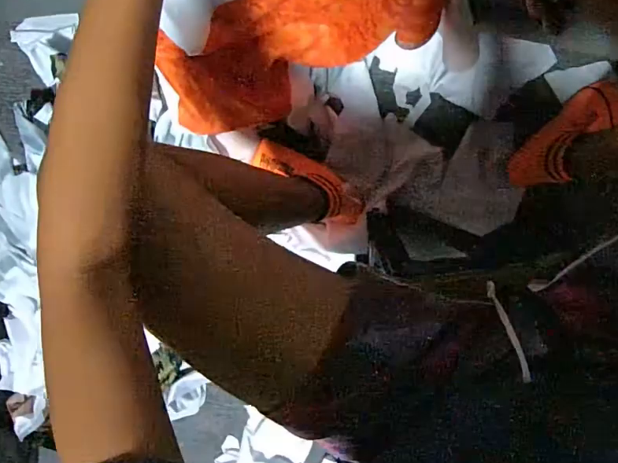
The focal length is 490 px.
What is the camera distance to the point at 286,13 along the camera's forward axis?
476mm

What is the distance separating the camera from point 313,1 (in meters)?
0.418

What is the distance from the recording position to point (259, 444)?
2.806 feet

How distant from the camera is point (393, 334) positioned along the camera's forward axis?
394 millimetres

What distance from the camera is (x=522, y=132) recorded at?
0.657m

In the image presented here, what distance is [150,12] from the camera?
0.258 meters

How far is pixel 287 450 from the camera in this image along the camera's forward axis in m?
0.859

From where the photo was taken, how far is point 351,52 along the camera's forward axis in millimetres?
588
